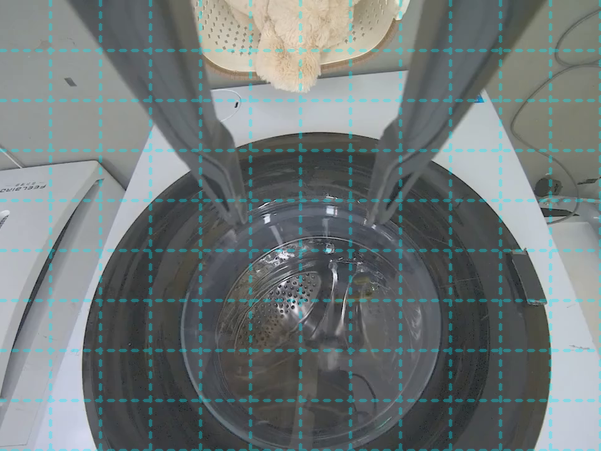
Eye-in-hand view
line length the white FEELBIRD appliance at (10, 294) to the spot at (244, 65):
25.7 inches
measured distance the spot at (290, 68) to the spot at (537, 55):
20.4 inches
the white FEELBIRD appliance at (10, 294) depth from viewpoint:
23.4 inches
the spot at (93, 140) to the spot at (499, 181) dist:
35.6 inches
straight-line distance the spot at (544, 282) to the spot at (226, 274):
15.4 inches
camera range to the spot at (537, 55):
22.9 inches
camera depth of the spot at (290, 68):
16.8 inches
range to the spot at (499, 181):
16.6 inches
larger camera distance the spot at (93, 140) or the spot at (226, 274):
the spot at (93, 140)
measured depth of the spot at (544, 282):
13.3 inches
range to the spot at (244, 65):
18.6 inches
